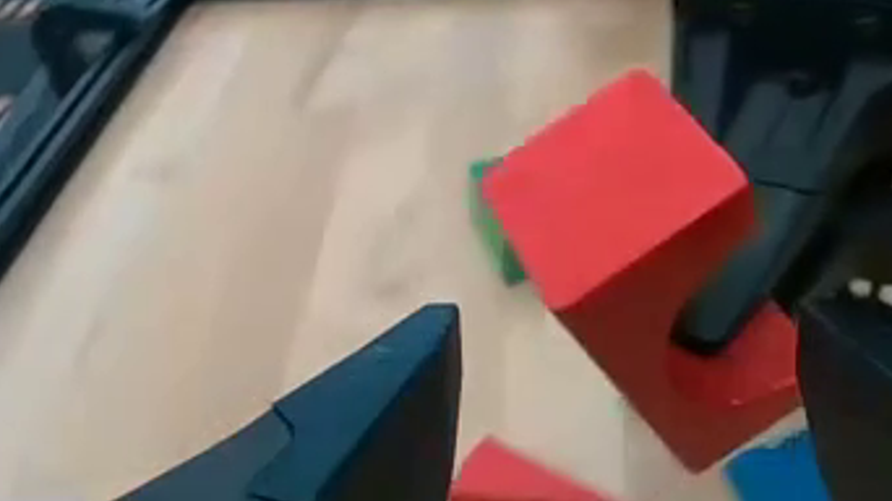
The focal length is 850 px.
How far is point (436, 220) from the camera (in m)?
0.437
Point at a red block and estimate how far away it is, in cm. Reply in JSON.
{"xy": [616, 197], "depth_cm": 11.6}
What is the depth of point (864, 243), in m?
0.188
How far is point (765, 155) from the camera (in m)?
0.164
